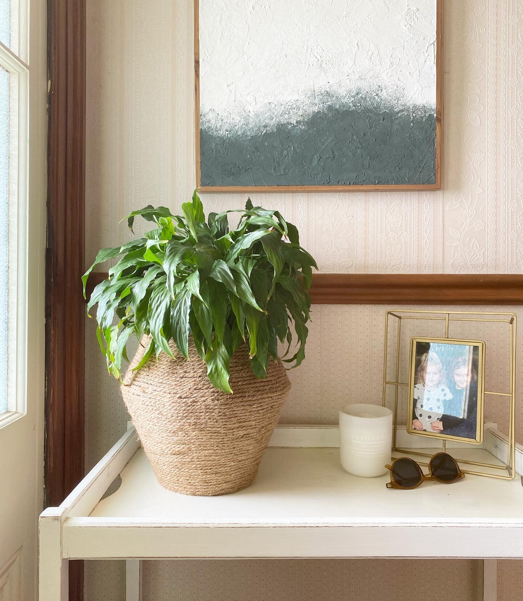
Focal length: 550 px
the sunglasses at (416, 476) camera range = 84.0 centimeters.
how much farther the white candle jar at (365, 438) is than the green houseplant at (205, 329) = 15.0 centimeters.
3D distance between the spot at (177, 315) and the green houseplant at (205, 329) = 4.1 centimeters.
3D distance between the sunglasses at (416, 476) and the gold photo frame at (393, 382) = 18.4 centimeters.
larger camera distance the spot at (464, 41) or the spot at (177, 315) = The spot at (464, 41).
